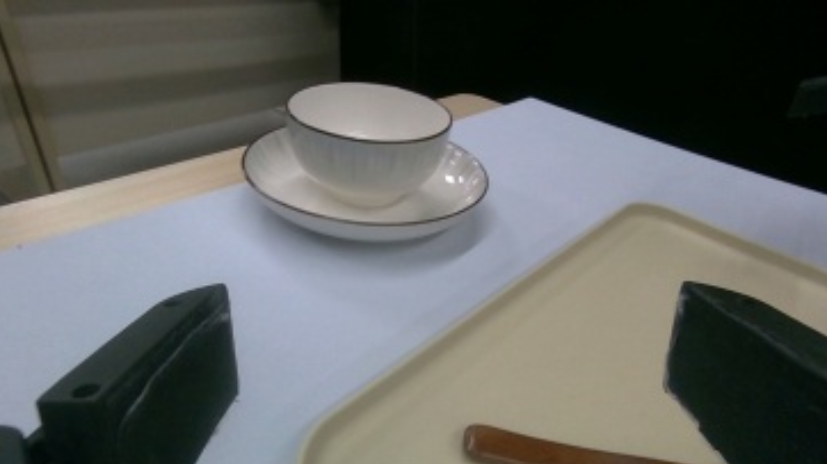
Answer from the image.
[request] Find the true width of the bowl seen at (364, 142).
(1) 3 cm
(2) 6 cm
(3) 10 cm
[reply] 3
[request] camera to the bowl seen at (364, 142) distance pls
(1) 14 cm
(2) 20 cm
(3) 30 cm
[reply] 3
